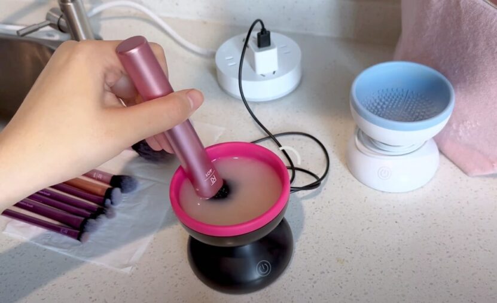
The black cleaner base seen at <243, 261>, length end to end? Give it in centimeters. 8.4 cm end to end.
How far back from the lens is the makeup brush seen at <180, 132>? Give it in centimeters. 51.6 cm or so.
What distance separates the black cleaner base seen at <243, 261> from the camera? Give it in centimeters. The black cleaner base seen at <243, 261> sits about 55.1 cm away.
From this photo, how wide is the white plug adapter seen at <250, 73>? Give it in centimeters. Somewhere near 9.4 cm.
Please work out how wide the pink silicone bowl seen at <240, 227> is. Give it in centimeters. That'd be about 9.2 cm.
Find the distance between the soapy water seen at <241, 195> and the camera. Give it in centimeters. 54.8 cm from the camera.
